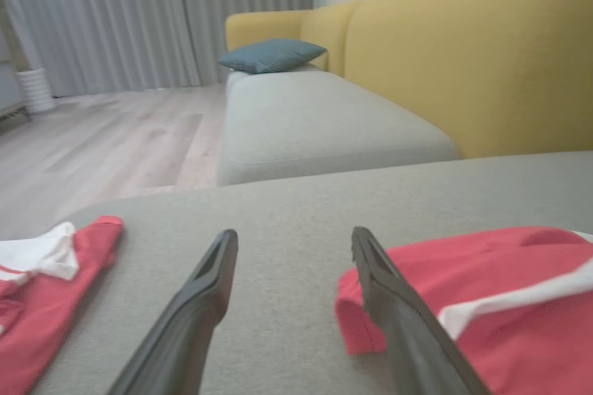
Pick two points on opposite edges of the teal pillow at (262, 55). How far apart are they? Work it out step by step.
Physical span ≈ 64.0 cm
Endpoints: (218, 60), (326, 50)
Span in the image = √((326 - 218)² + (60 - 50)²) = 108 px
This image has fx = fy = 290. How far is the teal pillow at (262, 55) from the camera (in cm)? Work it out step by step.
Distance = focal length · physical span / span in the image = 290 · 64.0 / 108 = 171.9 cm
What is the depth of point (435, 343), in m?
0.061
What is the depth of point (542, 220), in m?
0.311
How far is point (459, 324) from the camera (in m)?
0.161
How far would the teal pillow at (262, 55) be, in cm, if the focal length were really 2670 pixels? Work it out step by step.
Distance = focal length · physical span / span in the image = 2670 · 64.0 / 108 = 1582.2 cm
